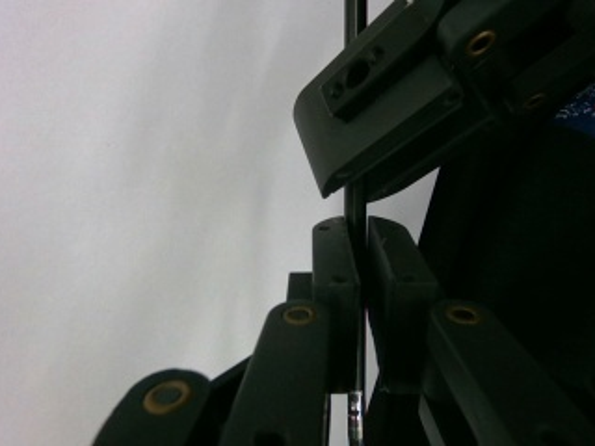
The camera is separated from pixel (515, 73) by 99 mm.
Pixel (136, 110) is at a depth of 172 mm.
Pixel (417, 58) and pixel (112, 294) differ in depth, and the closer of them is pixel (417, 58).
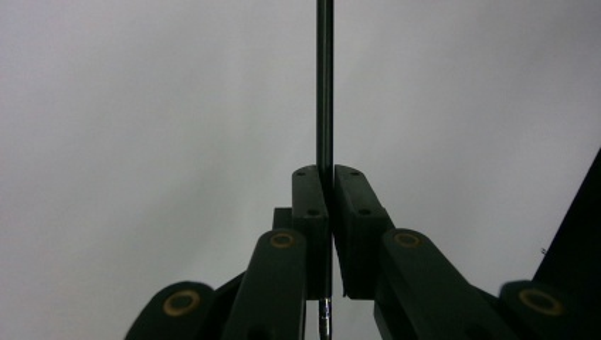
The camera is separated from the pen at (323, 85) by 93 mm.
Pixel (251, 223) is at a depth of 173 mm.
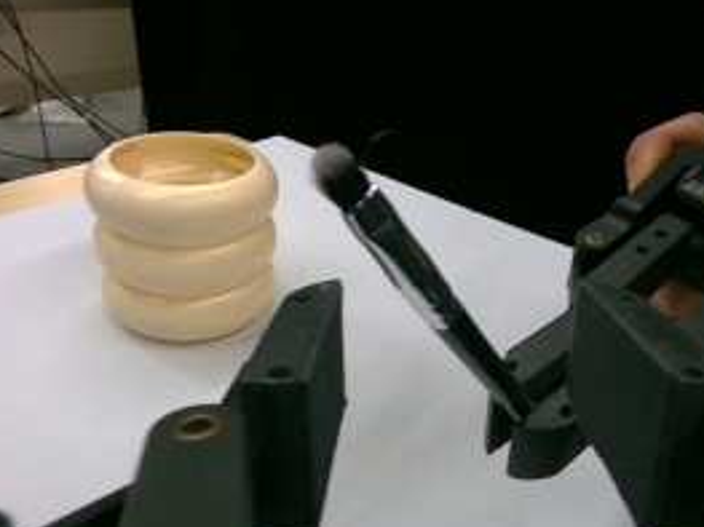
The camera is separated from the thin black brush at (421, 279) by 71 mm.
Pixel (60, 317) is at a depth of 367 mm.
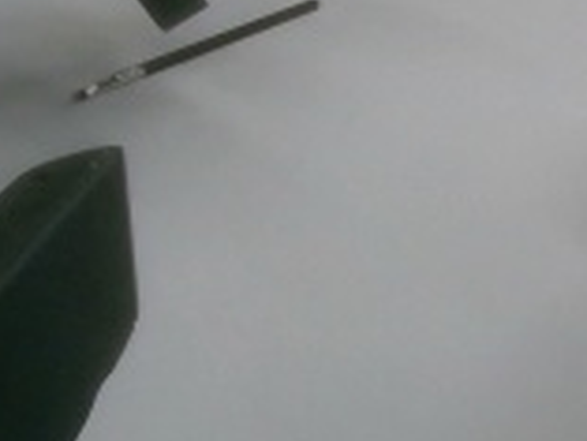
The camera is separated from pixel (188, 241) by 304 mm.
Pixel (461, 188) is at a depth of 319 mm.
